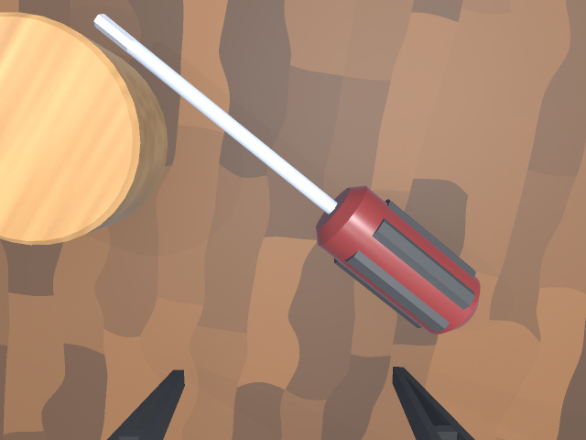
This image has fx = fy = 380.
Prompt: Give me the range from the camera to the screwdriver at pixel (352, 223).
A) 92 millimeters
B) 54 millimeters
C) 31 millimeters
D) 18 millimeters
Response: A

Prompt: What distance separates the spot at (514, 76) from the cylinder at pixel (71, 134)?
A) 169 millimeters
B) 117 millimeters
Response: B

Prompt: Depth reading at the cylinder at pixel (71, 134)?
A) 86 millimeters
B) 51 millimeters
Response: A

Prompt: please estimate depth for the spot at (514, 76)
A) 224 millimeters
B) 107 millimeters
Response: B

